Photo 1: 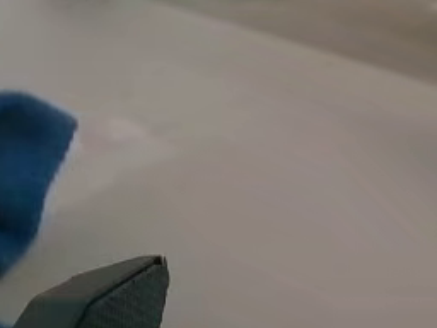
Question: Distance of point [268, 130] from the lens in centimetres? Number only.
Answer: 38.6

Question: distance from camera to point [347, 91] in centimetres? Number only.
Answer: 44.9

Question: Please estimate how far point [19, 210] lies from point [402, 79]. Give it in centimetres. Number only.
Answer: 29.8

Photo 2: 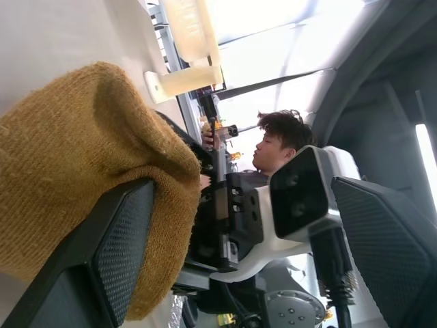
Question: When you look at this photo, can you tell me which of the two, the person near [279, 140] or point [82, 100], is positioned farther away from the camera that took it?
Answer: person near [279, 140]

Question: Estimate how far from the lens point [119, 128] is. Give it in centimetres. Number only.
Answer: 8.7

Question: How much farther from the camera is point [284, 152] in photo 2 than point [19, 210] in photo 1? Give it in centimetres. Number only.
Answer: 62.4

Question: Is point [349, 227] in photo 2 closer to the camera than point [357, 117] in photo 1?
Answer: yes

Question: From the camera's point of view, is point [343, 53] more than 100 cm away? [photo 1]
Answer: no

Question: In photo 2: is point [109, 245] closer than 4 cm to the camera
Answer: no

